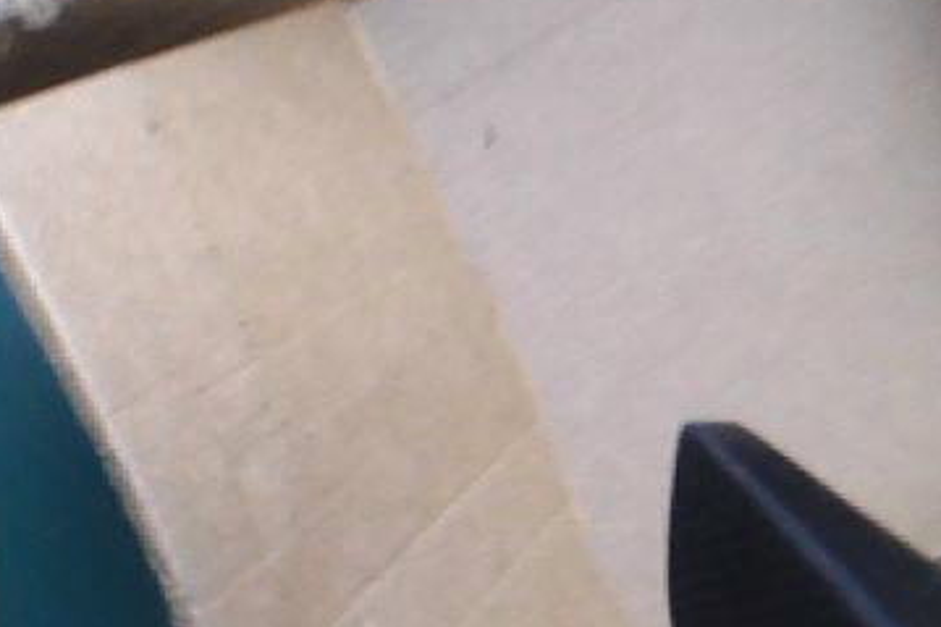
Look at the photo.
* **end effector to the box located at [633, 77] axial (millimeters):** 179
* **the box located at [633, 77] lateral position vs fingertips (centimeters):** right by 7.2
